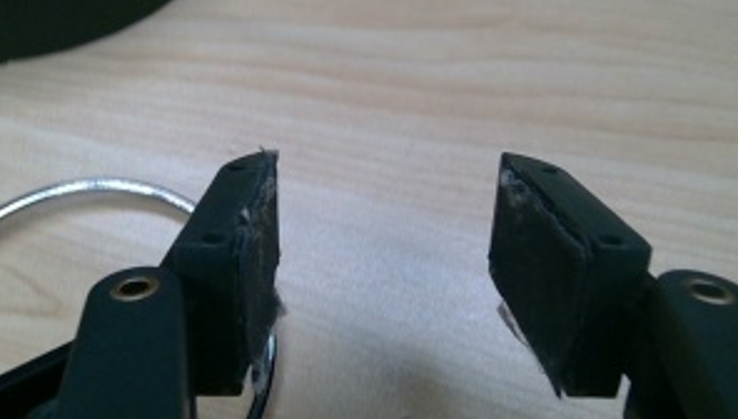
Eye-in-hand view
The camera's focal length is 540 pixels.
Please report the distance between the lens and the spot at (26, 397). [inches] 2.5
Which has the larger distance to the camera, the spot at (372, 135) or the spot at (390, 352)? spot at (372, 135)
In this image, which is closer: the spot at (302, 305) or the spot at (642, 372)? spot at (642, 372)
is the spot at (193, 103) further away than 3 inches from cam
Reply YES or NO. YES.
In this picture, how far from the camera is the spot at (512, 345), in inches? 5.2
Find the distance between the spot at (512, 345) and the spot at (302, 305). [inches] 2.0
